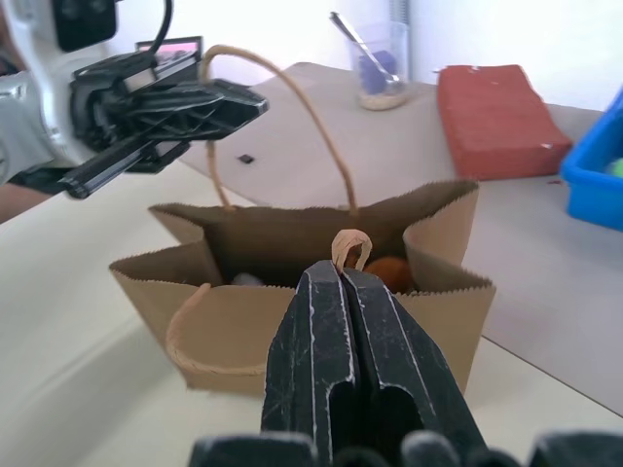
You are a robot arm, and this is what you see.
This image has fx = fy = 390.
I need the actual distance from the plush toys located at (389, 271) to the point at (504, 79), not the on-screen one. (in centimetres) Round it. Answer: About 43 cm.
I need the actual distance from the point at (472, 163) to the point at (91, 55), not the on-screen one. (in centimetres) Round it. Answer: About 37 cm.
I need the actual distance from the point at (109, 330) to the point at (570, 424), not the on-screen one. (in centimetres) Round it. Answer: About 40 cm.
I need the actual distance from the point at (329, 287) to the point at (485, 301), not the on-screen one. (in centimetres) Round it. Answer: About 11 cm.
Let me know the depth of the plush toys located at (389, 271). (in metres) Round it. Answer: About 0.24 m.
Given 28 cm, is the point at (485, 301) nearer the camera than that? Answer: Yes.
